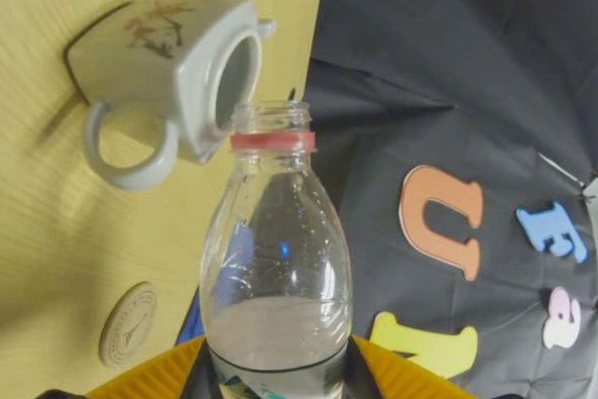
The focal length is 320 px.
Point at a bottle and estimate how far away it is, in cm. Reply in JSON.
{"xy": [276, 258], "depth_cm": 10.7}
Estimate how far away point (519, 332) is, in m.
0.690
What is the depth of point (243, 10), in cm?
13.1
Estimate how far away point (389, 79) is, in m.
1.012
